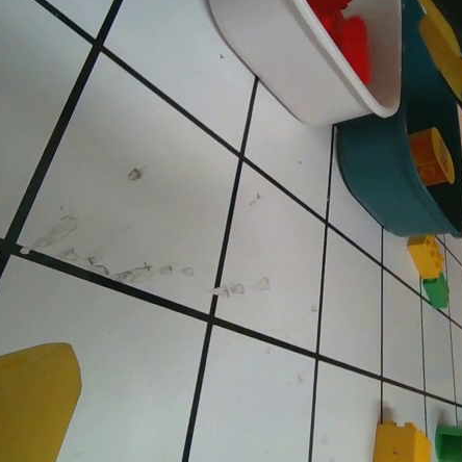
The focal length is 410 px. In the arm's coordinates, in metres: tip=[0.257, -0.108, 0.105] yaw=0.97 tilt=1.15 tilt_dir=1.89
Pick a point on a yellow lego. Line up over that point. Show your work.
Yellow lego: at (398, 443)
Going straight down, the gripper lands at: (66, 363)
Offset right in the picture ≈ 0.249 m
Offset up in the picture ≈ -0.056 m
Picture right, in the arm's axes = (cos(yaw), sin(yaw)) = (cos(0.97), sin(0.97)) = (0.565, 0.825)
Picture up, in the arm's axes = (-sin(yaw), cos(yaw)) = (-0.825, 0.565)
Move = offset right × picture right + offset up × picture up = 0.249 × (0.565, 0.825) + (-0.056) × (-0.825, 0.565) = (0.187, 0.174) m
Target = tip + move = (0.257, -0.108) + (0.187, 0.174) = (0.444, 0.066) m
Distance to move = √(0.187² + 0.174²) = 0.255 m
Lined up before moving (within 0.02 m)? 0.255 ≥ 0.02, so no
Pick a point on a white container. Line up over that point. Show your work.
White container: at (268, 24)
Going straight down, the gripper lands at: (66, 363)
Offset right in the picture ≈ 0.064 m
Offset up in the picture ≈ 0.183 m
Picture right, in the arm's axes = (cos(yaw), sin(yaw)) = (cos(0.97), sin(0.97)) = (0.565, 0.825)
Picture up, in the arm's axes = (-sin(yaw), cos(yaw)) = (-0.825, 0.565)
Move = offset right × picture right + offset up × picture up = 0.064 × (0.565, 0.825) + 0.183 × (-0.825, 0.565) = (-0.115, 0.156) m
Target = tip + move = (0.257, -0.108) + (-0.115, 0.156) = (0.142, 0.048) m
Distance to move = √((-0.115)² + 0.156²) = 0.194 m
Lined up before moving (within 0.02 m)? 0.194 ≥ 0.02, so no
